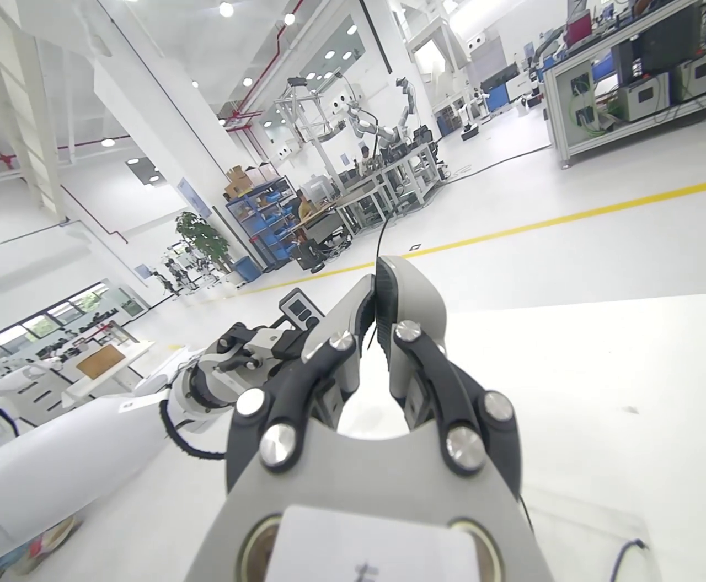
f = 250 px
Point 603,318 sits 37 centimetres from the camera.
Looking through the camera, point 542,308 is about 44 centimetres away.
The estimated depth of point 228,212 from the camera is 477 centimetres.
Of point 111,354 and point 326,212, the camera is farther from point 326,212.
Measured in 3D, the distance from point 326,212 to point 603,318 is 421 centimetres.
